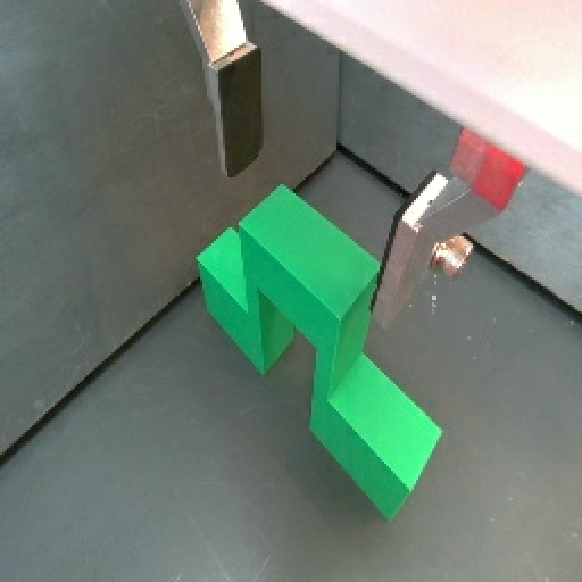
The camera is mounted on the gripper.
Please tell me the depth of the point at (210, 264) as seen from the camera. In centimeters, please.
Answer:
I'd say 22.9 cm.
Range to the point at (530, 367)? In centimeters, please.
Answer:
Depth: 24.4 cm.
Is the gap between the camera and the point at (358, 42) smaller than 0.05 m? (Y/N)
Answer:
N
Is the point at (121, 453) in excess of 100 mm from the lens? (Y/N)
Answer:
Y
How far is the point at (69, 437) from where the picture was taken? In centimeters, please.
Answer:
22.1 cm.
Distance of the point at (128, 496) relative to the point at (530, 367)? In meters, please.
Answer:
Approximately 0.269 m.
